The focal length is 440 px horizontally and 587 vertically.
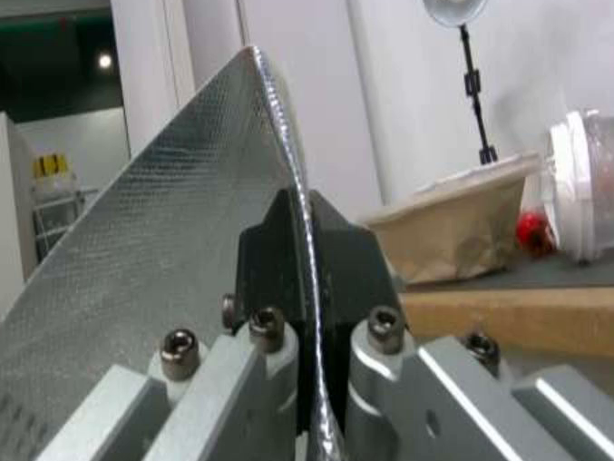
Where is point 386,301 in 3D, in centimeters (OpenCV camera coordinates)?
(1.8, 1.3, 10.6)

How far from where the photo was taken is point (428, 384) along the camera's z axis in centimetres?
8.2

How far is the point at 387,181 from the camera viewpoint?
1524 millimetres

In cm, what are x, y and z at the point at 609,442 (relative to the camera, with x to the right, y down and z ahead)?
(4.4, 2.3, 7.1)

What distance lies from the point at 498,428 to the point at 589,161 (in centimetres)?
31.8

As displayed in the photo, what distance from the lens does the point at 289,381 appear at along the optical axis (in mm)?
94

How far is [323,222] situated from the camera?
0.125m

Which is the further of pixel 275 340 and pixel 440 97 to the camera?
pixel 440 97

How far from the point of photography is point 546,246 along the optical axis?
0.440 metres

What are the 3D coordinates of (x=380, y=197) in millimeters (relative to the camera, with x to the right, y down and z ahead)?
(244, -84, 1529)

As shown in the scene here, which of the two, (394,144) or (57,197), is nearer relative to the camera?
(394,144)

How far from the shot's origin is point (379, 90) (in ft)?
4.892

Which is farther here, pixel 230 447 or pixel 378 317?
pixel 378 317

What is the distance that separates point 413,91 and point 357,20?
0.327m

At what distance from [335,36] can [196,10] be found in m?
0.481

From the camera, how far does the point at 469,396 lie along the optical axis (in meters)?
0.076

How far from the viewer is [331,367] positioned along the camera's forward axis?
101mm

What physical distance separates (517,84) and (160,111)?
938 mm

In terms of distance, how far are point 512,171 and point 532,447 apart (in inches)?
14.03

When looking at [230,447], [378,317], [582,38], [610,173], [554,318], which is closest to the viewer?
[230,447]

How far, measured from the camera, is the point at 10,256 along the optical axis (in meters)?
2.948

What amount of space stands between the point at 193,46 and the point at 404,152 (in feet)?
2.450

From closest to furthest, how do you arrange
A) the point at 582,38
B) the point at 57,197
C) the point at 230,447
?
the point at 230,447 → the point at 582,38 → the point at 57,197
